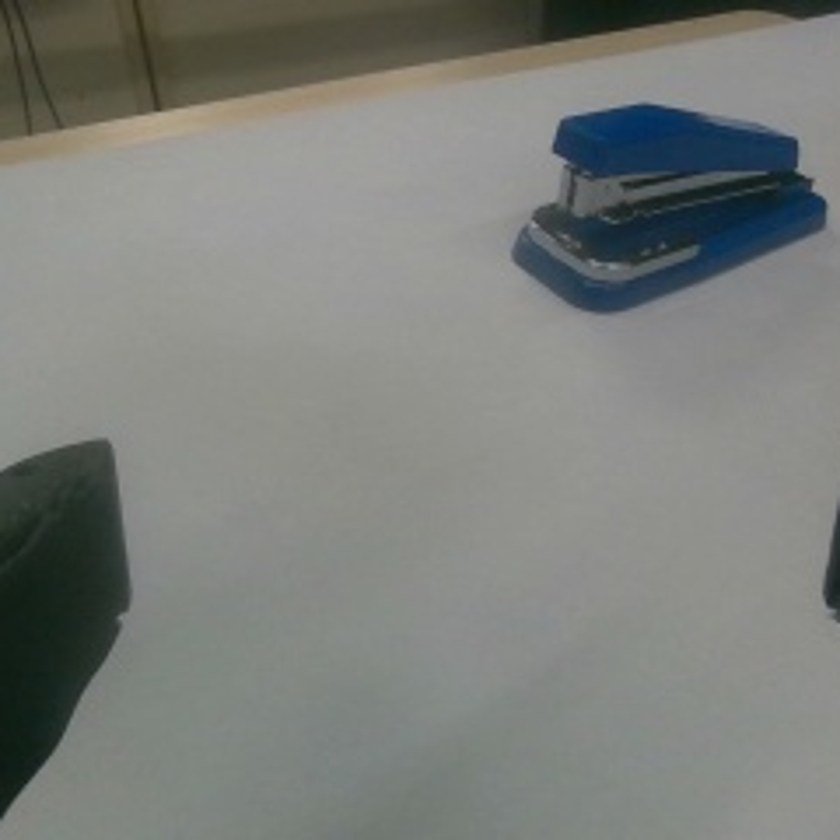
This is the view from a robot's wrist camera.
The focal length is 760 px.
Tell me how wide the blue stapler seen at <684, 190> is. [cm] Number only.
6.7

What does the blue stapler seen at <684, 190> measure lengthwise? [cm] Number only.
11.4

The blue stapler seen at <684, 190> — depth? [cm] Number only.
28.7

